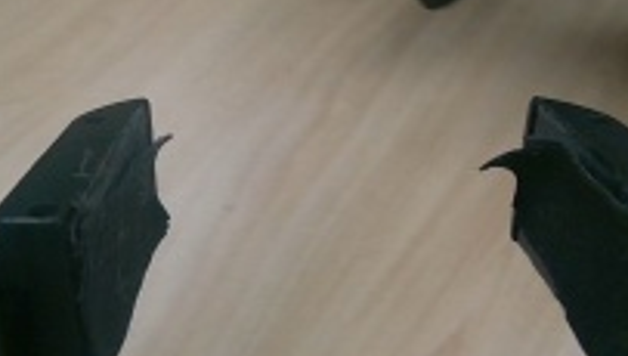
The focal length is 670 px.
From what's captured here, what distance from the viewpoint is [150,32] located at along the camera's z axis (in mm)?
355

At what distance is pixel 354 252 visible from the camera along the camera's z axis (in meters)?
0.302

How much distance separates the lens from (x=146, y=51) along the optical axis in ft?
1.140

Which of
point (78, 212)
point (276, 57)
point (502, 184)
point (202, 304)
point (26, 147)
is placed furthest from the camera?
point (276, 57)

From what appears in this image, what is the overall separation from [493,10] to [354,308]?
21.5 cm

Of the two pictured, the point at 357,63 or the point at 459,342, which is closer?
the point at 459,342

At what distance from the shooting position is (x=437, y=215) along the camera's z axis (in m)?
0.319

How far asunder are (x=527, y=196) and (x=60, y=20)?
12.25 inches

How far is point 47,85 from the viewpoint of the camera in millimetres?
326

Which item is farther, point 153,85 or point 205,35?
point 205,35

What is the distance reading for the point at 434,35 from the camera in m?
0.385

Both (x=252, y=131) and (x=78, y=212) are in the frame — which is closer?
(x=78, y=212)

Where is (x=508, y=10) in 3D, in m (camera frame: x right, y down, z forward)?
(0.118, -0.101, 0.407)

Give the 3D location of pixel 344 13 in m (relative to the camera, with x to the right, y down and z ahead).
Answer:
(0.018, -0.094, 0.385)

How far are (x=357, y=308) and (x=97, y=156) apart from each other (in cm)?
21.6

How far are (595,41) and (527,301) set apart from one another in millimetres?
185

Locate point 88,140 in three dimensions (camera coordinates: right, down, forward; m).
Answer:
(-0.030, -0.005, 0.088)

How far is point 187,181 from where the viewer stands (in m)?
0.309

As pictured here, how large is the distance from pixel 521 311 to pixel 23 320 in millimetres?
260

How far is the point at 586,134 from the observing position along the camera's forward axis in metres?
0.093

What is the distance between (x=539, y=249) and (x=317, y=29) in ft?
0.958

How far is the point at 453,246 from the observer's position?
1.022 ft

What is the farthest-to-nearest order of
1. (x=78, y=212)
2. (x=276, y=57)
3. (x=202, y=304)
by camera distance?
(x=276, y=57)
(x=202, y=304)
(x=78, y=212)
